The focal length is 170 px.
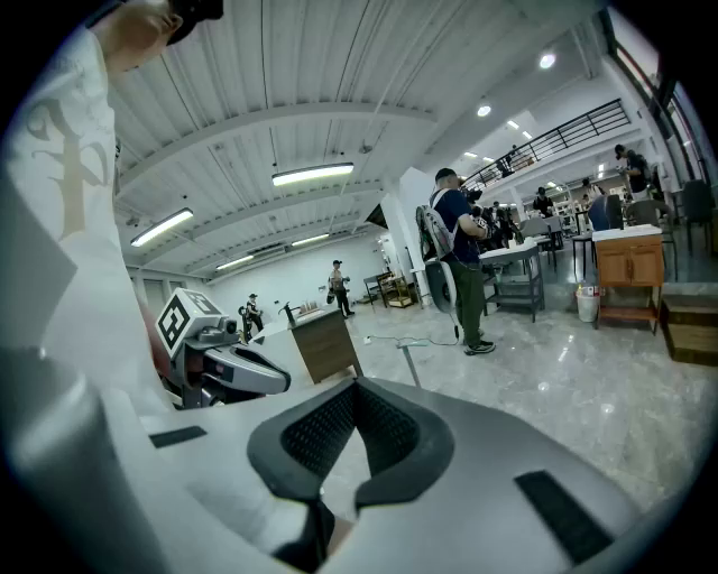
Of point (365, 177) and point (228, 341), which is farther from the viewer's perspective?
point (365, 177)

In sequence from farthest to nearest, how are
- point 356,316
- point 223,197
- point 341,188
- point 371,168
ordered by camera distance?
1. point 356,316
2. point 341,188
3. point 371,168
4. point 223,197

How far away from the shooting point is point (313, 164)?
2131 mm

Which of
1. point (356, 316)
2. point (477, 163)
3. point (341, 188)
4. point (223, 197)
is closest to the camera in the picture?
point (223, 197)

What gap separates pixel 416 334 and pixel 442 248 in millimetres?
1330

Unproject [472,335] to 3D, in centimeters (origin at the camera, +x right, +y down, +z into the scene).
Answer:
(95.6, 34.6, 128.6)

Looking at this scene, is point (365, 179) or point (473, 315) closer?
point (473, 315)

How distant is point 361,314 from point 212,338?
405.7 centimetres

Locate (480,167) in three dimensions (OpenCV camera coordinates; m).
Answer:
(4.806, -5.153, 5.039)

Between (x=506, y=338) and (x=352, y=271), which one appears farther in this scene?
(x=352, y=271)

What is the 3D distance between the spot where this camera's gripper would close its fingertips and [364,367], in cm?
181.8

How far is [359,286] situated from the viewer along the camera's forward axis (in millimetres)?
5005

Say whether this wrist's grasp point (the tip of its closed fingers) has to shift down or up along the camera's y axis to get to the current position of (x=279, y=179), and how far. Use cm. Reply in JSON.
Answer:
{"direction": "up", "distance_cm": 154.3}

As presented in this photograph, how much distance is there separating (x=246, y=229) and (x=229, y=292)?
6.624 ft

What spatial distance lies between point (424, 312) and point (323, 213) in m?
3.370

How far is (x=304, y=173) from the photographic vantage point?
1.880 m

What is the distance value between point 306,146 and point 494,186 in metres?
7.244

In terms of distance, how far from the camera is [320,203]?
3.468 m

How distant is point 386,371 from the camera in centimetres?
156.2

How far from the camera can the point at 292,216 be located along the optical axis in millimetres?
3621

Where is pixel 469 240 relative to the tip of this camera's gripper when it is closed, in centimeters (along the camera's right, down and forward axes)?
(80.8, -46.0, 99.6)

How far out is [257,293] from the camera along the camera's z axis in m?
4.361

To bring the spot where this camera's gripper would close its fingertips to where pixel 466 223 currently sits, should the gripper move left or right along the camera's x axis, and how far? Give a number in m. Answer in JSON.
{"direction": "right", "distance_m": 0.731}

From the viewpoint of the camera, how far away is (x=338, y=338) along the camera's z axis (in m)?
1.453

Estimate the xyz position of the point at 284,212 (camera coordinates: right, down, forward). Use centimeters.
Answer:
(-166.5, -180.3, 329.1)

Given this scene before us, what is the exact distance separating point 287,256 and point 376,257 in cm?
266.9

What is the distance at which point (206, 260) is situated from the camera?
3519mm
